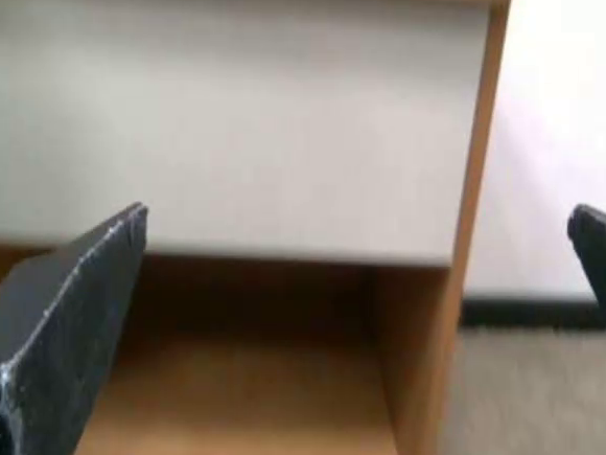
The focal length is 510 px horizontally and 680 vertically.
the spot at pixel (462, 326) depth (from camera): 32.0 in.
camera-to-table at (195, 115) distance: 13.1 in.
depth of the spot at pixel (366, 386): 24.0 in.
